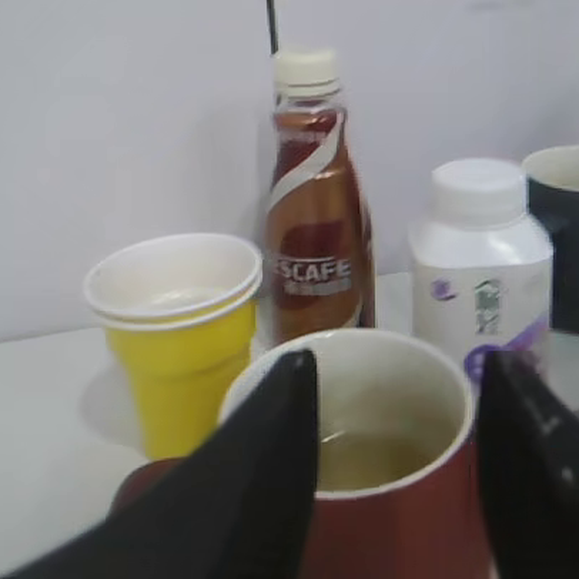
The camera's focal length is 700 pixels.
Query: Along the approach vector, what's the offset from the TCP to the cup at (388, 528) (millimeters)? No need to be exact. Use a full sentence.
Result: The fingertips would draw even with the cup at (388, 528) after a forward move of 37 millimeters.
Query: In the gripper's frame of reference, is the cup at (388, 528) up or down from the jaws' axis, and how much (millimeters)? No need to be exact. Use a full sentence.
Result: The up/down move of the end effector in its own frame that lines it up with the cup at (388, 528) is 66 millimeters down.
